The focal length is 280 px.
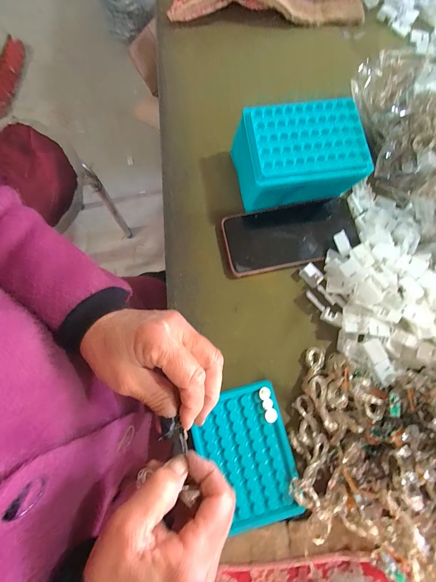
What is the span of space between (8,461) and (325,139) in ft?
1.301

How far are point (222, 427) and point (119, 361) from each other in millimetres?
152

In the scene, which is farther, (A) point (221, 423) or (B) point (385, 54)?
(B) point (385, 54)

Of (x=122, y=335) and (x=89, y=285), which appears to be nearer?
(x=122, y=335)

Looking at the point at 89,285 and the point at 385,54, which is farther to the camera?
the point at 385,54

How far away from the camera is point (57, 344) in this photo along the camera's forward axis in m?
0.245

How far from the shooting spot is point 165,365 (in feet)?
0.682

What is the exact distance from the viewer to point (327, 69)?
0.445 m

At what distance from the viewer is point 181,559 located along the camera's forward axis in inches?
6.98

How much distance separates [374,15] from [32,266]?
23.73 inches

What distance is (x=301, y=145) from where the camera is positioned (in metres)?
0.302

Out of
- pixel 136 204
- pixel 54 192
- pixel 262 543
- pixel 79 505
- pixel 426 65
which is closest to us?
pixel 79 505

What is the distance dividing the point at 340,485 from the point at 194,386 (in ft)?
0.655

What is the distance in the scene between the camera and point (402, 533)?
26.5cm

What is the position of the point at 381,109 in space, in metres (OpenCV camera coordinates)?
(0.202, -0.224, 0.344)

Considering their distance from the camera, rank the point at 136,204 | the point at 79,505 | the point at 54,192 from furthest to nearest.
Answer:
the point at 136,204 → the point at 54,192 → the point at 79,505

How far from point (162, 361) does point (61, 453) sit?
10.2 cm

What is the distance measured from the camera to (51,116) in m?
1.219

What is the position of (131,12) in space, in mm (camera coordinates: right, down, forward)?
(-348, -1117, 1115)

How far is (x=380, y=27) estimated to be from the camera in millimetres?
425

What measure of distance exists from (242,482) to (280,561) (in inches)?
3.16

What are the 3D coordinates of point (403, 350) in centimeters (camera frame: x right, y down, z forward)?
(21.2, 6.8, 31.7)

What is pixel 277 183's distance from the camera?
297mm
